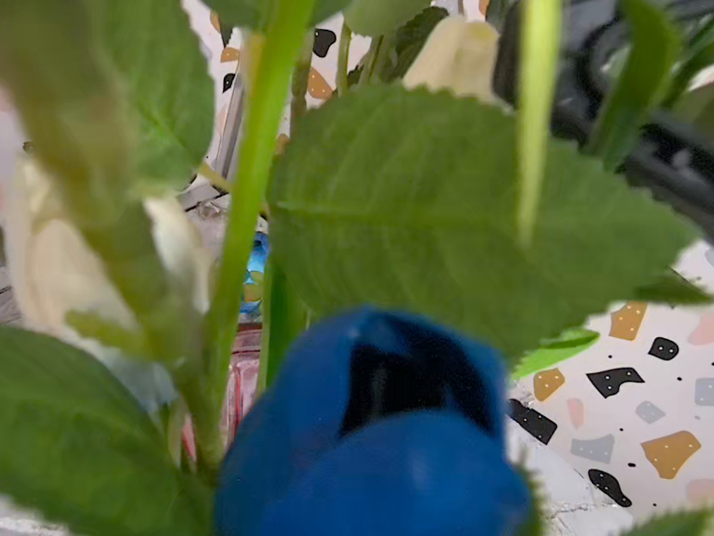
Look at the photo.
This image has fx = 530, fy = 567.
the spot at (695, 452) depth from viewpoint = 50.3 cm.
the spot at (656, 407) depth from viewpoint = 50.9 cm.
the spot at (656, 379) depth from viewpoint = 50.0 cm.
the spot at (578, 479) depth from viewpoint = 51.0 cm.
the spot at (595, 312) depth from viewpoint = 7.7 cm.
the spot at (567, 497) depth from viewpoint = 49.0 cm.
